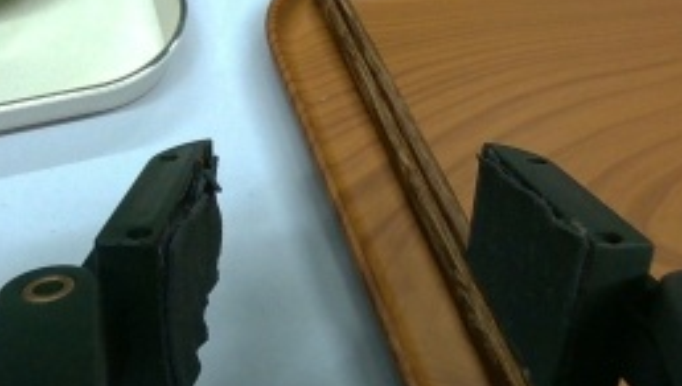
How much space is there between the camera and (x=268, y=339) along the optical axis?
0.144m

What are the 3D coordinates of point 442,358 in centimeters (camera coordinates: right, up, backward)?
(2.4, -4.0, -14.3)

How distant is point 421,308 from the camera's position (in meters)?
0.149

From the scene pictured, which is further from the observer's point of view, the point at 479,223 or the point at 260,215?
the point at 260,215

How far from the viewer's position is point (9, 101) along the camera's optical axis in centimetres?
16.3

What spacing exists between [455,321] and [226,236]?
64mm

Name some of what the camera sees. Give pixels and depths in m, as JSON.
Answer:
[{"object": "chopsticks", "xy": [408, 170], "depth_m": 0.165}]

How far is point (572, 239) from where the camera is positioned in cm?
7.9

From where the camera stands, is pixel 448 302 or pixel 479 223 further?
pixel 448 302

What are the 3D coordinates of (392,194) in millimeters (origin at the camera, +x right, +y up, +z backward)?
(14, 0, -164)

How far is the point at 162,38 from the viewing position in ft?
0.594

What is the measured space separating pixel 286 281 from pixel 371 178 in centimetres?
3.8

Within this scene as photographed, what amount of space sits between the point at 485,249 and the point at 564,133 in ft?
0.316

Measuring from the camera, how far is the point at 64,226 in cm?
15.0

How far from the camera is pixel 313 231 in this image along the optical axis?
0.160 meters

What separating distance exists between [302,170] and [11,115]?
0.272 feet

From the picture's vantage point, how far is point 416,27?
197 millimetres

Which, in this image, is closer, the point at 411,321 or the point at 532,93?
the point at 411,321
